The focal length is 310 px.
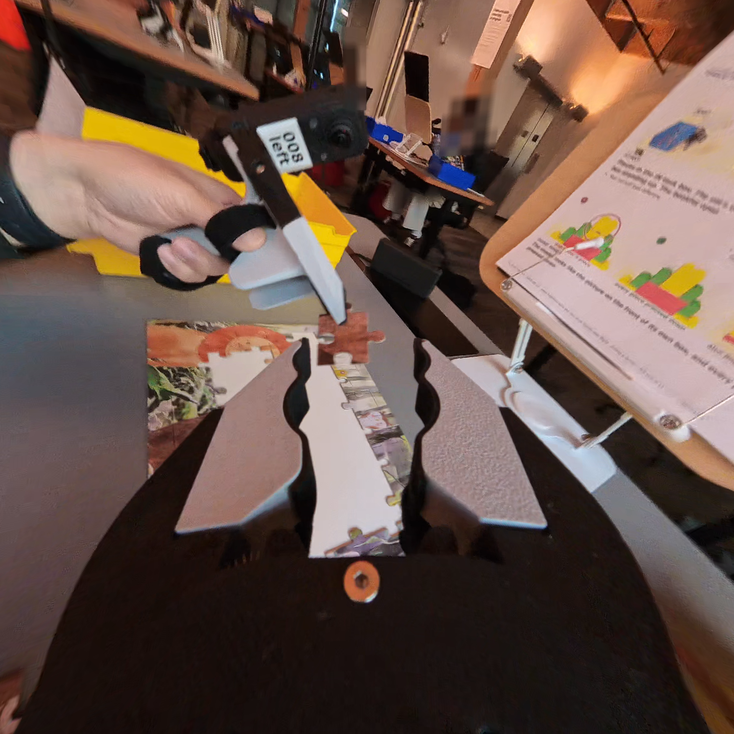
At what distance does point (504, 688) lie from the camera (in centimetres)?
4.0

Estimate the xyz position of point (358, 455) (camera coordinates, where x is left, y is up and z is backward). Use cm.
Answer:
(0.8, -8.1, -28.1)

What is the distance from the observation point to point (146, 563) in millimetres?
56

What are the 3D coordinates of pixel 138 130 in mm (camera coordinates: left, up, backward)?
(293, 304, -395)

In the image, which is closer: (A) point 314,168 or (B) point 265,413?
(B) point 265,413

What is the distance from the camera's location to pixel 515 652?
4.3 centimetres

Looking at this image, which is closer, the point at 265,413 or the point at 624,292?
the point at 265,413

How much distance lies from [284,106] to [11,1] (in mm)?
5191

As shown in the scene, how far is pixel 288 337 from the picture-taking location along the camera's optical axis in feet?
1.186

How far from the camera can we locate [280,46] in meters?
3.976

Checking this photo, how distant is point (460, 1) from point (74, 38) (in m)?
6.595

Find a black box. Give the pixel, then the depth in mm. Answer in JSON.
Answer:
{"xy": [405, 270], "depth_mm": 571}

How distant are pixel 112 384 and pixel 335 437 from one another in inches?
7.29

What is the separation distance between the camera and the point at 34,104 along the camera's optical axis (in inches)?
68.42

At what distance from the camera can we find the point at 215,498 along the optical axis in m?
0.067

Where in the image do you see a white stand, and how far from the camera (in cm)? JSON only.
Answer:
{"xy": [522, 346], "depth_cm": 43.2}

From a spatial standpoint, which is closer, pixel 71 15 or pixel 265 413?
pixel 265 413

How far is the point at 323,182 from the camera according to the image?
364.0 cm

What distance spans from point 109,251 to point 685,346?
53.2 centimetres
